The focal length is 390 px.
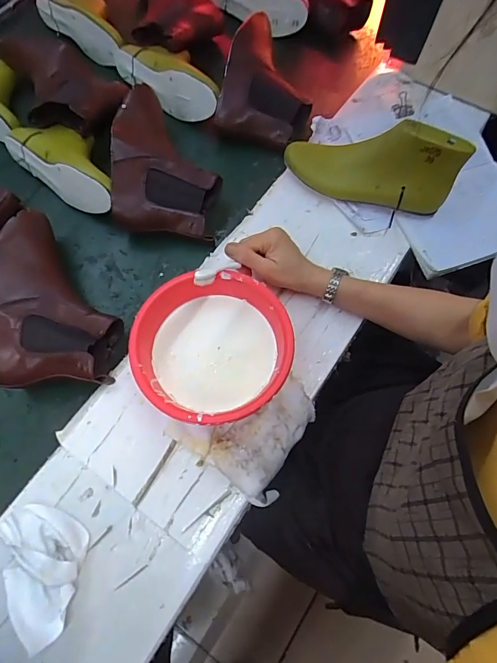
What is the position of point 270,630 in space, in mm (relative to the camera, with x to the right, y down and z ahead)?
(59, 820, 1055)

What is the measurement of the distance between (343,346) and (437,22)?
568mm

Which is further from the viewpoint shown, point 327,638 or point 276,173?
point 327,638

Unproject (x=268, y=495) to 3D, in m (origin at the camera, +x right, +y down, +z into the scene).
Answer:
(0.027, 0.219, 0.515)

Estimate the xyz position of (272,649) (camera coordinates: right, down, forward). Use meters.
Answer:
(0.066, 0.856, 1.035)

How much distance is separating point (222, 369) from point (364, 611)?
0.334 m

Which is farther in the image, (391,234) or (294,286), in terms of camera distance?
(391,234)

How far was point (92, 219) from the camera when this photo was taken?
0.652 m

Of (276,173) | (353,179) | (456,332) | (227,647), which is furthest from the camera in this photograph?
(227,647)

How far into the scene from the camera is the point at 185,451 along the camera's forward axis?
0.482 meters

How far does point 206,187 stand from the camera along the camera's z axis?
0.617 metres

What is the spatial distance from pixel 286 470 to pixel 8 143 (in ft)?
2.285

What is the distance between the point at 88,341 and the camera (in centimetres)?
52.3

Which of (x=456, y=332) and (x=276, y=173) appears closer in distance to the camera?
(x=456, y=332)

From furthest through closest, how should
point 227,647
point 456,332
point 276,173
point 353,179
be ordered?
point 227,647
point 276,173
point 353,179
point 456,332

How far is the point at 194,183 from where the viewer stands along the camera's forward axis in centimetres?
61.7

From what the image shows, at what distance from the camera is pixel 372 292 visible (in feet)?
1.683

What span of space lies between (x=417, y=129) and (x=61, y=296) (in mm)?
542

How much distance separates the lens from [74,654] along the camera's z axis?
409 mm

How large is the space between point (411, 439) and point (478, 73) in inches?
25.83

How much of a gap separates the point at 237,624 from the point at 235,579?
0.403m

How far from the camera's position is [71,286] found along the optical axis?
0.580m

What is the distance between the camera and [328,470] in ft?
1.659
